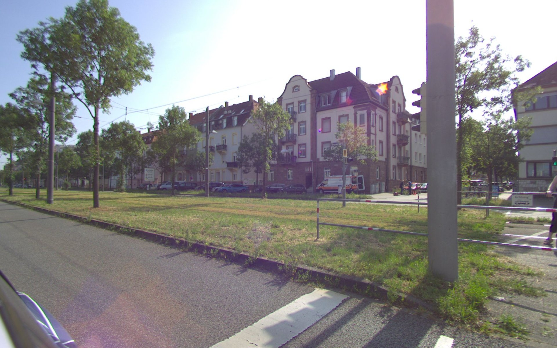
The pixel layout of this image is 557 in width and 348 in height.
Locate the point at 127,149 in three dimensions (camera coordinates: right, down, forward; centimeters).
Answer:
(-1892, -290, 3741)

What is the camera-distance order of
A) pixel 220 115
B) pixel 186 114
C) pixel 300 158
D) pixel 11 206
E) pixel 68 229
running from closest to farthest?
pixel 68 229, pixel 11 206, pixel 186 114, pixel 300 158, pixel 220 115

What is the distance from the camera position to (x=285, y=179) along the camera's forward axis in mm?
46705

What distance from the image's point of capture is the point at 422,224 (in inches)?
343

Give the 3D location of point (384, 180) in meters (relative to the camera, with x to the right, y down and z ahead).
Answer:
(15.86, 1.06, 41.63)

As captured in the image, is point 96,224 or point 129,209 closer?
point 96,224

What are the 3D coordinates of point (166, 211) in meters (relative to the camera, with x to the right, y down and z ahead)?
(-4.87, 1.69, 13.15)

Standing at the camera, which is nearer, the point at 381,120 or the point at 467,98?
the point at 467,98

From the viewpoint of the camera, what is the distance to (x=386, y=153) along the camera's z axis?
42223 millimetres

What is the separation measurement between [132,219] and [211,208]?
5.41 m

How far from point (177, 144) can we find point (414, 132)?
42.1m

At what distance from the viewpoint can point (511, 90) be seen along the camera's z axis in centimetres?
1172

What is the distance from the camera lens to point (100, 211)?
12175 mm

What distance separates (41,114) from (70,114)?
1.71 meters

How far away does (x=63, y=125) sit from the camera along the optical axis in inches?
836

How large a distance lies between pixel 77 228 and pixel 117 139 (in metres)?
35.6

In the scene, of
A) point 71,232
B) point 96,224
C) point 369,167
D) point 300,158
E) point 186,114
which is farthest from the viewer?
point 300,158

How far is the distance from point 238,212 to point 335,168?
3022 centimetres

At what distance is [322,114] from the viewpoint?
42.7m

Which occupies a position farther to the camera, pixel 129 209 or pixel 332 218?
pixel 129 209

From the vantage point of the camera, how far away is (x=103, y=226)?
9.45 metres

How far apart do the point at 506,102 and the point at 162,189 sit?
48.3m

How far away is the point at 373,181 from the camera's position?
38.6 metres
